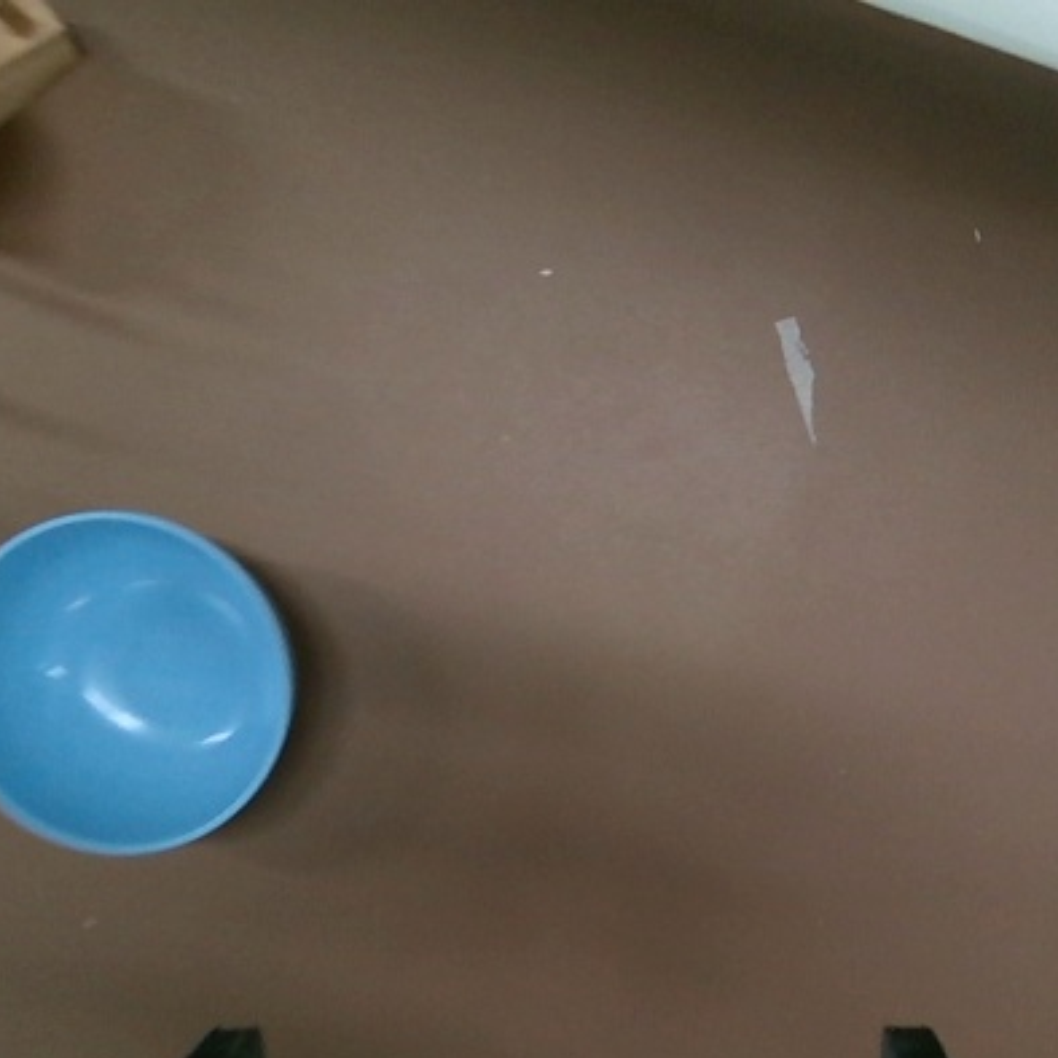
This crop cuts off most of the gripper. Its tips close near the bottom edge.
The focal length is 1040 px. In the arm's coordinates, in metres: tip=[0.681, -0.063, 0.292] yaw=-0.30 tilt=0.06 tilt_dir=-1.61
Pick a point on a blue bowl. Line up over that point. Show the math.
Blue bowl: at (111, 669)
Where the gripper would land: (610, 701)
Gap right in the picture ≈ -0.211 m
Gap up in the picture ≈ 0.022 m
Picture right, in the arm's axes = (cos(yaw), sin(yaw)) = (cos(-0.30), sin(-0.30)) = (0.955, -0.296)
Picture up, in the arm's axes = (-sin(yaw), cos(yaw)) = (0.296, 0.955)
Move = gap right × picture right + gap up × picture up = -0.211 × (0.955, -0.296) + 0.022 × (0.296, 0.955) = (-0.195, 0.083) m
Target = tip + move = (0.681, -0.063) + (-0.195, 0.083) = (0.486, 0.020) m
Length of the move = √((-0.195)² + 0.083²) = 0.212 m
Lined up before the move (within 0.02 m)? 0.212 ≥ 0.02, so no
